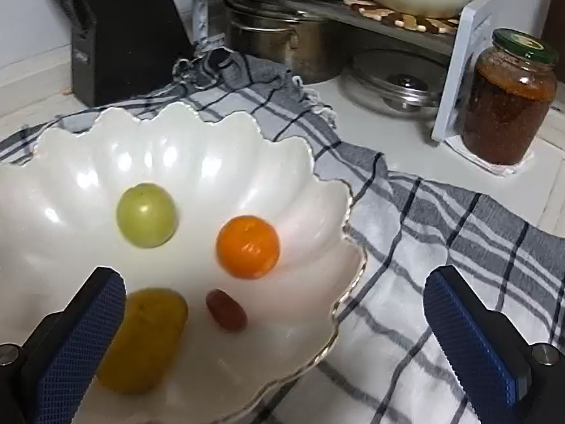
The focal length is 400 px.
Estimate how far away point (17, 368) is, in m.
0.061
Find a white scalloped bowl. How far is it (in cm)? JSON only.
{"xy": [45, 225], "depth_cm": 29.2}
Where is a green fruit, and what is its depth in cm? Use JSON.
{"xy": [146, 215], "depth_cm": 28.1}
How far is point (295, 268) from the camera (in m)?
0.277
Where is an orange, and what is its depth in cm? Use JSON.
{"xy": [248, 242], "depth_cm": 26.9}
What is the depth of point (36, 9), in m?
0.451
